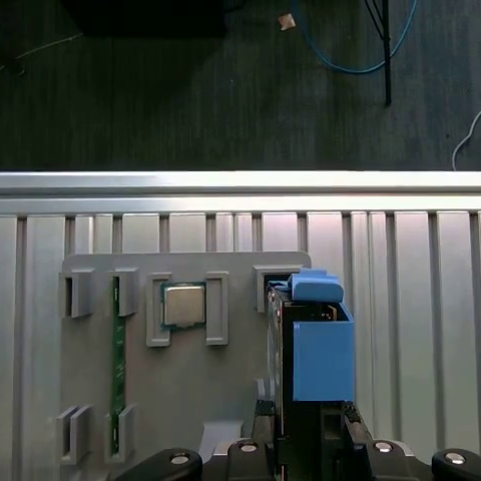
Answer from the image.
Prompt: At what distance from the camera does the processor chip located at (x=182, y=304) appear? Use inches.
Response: 12.5 inches

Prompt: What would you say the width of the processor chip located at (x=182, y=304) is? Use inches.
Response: 1.3 inches

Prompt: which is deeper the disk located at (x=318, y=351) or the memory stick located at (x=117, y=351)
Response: The memory stick

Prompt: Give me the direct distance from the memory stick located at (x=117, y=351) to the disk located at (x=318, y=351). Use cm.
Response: 23.2 centimetres

